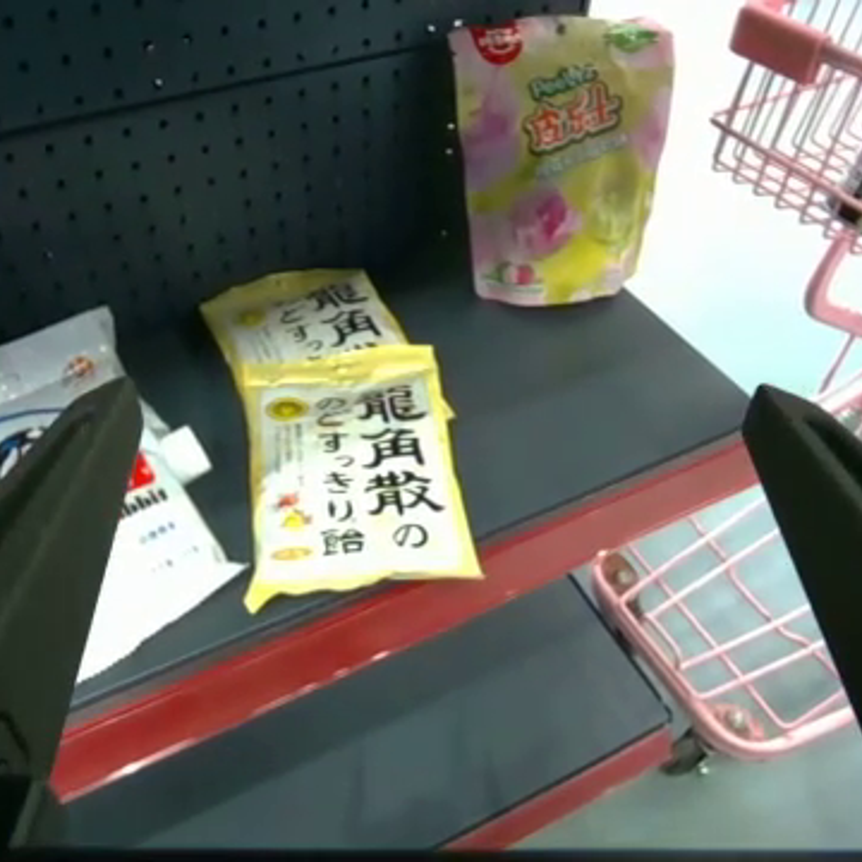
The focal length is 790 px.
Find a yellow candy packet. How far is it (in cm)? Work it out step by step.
Pixel: (360, 525)
Opposite edges: (251, 488), (450, 457)
Span in the image = √((450 − 251)² + (488 − 457)²) = 201 px
Physical span ≈ 12.2 cm
Depth = focal length × physical span / span in the image = 790 × 12.2 / 201 = 48.0 cm
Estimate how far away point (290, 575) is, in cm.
43.0
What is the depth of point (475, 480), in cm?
50.2
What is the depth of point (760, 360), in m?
1.366
